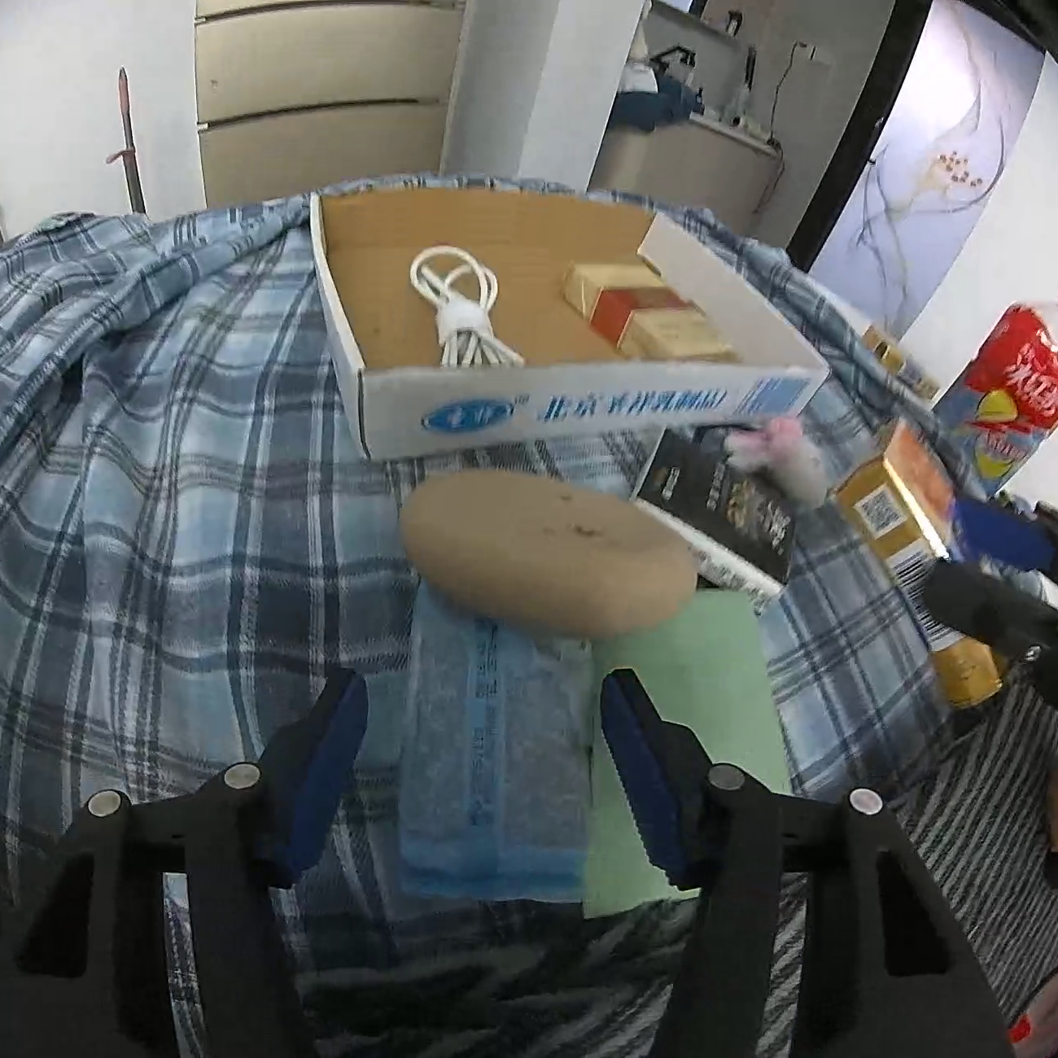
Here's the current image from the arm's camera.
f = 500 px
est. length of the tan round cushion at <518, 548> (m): 0.073
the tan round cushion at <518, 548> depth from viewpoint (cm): 10.5
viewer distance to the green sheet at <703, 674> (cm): 12.8
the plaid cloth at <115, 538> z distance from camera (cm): 12.5
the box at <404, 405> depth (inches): 5.8
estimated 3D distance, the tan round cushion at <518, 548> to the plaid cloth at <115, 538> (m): 0.123
